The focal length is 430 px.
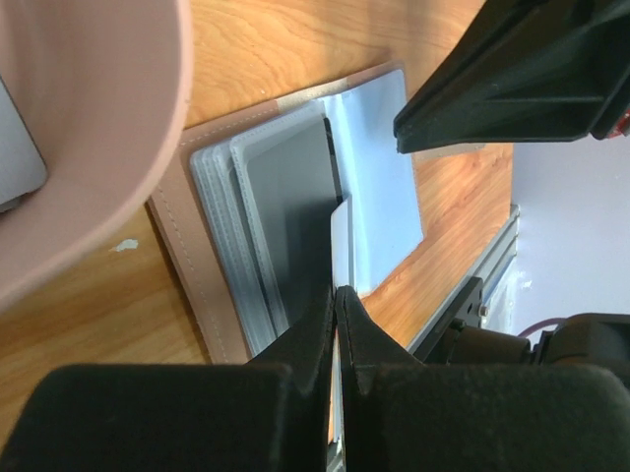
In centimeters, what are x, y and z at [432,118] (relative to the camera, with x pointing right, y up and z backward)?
(4.7, 4.7, -16.9)

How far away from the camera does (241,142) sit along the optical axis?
12.4 cm

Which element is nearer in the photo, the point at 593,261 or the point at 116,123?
the point at 116,123

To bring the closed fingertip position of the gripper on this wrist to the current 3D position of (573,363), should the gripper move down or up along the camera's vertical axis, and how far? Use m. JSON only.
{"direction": "down", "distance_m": 0.062}

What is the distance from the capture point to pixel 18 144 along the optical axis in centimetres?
7.8

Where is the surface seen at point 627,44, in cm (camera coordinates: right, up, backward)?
(10.7, 6.5, -13.8)

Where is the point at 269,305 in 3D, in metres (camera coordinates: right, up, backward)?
(-0.015, -0.023, -0.143)

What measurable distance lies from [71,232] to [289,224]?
0.083 m

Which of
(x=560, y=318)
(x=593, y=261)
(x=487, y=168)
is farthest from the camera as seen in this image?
(x=560, y=318)

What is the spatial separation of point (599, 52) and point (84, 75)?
6.57 inches

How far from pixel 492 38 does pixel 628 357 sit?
0.715 feet

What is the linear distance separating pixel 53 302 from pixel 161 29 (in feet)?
0.225

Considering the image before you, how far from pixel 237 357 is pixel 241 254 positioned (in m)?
0.039

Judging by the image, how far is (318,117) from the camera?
0.158 m

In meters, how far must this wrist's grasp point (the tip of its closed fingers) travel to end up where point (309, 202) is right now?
0.034

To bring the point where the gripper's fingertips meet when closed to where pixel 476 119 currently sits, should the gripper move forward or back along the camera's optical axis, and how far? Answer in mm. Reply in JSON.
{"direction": "forward", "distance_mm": 25}

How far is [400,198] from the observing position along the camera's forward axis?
0.728 ft

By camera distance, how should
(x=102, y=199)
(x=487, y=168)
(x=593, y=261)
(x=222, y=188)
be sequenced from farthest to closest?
(x=593, y=261), (x=487, y=168), (x=222, y=188), (x=102, y=199)

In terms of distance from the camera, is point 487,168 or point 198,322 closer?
point 198,322

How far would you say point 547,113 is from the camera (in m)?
0.176

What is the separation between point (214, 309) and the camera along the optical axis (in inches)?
5.33

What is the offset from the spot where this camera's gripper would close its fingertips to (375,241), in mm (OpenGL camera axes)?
(21, 17, -56)

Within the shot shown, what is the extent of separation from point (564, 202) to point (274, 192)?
524 mm

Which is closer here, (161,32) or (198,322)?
(161,32)

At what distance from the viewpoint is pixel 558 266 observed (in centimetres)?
56.8

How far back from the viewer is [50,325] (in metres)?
0.103

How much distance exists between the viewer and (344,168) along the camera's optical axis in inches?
6.95
